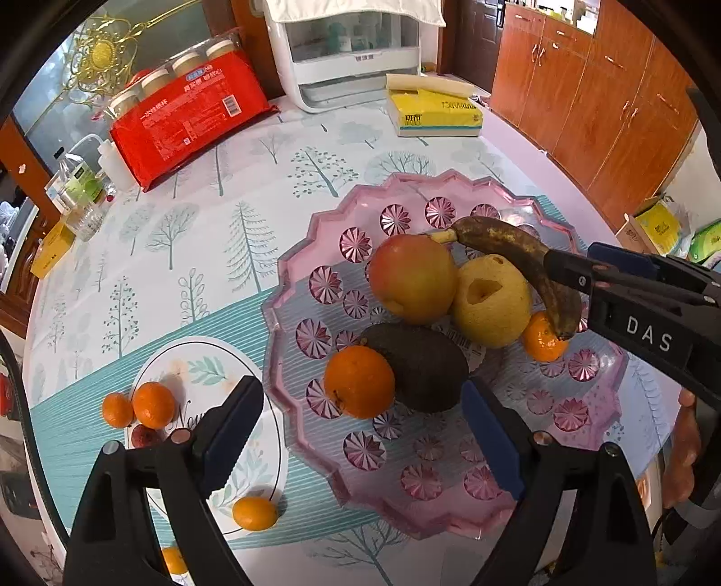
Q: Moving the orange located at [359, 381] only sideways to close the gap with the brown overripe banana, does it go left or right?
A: right
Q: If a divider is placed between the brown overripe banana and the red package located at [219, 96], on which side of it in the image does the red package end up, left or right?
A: left
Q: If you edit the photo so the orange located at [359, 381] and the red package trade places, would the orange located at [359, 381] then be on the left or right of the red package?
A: left
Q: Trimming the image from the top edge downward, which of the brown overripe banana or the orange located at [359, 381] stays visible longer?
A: the orange
